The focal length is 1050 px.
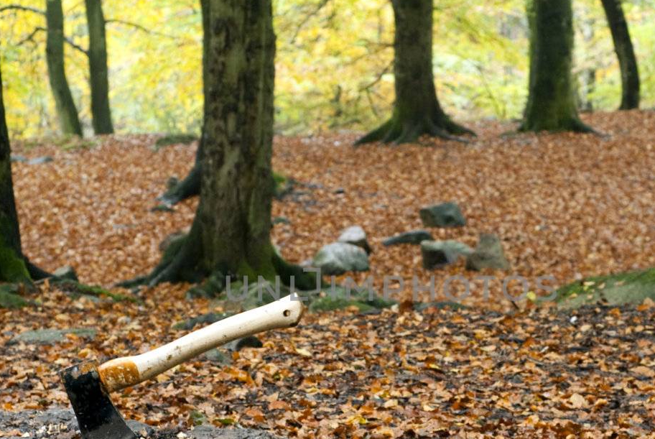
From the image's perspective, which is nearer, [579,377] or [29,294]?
[579,377]

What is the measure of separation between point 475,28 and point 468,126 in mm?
4091

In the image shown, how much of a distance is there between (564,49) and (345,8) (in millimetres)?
7554

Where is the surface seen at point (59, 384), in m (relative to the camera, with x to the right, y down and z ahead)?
(-1.73, 1.07, 6.90)

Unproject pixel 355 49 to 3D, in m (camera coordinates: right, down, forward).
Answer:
(0.73, -4.41, 27.72)

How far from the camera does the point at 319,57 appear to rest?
2771 centimetres

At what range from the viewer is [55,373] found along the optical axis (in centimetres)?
723

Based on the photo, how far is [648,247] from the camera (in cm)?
1453

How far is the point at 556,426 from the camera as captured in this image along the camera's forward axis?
6.50 meters

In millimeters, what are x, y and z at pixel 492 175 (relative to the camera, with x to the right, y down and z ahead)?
(2834, -754, 18057)

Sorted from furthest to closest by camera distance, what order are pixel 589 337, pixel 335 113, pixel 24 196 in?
1. pixel 335 113
2. pixel 24 196
3. pixel 589 337

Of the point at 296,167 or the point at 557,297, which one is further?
the point at 296,167

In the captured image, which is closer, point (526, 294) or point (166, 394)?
point (166, 394)

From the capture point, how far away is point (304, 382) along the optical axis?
24.2 ft

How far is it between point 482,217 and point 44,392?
33.2 ft

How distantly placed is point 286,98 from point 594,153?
1102 centimetres

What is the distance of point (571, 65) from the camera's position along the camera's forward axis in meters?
21.2

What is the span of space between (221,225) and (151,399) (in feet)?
14.9

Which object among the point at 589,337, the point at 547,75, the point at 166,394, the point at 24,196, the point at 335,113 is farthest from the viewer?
the point at 335,113

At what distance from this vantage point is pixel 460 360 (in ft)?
26.7

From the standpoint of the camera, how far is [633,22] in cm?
3647

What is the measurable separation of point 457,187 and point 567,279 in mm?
4945

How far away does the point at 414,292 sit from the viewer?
39.2ft
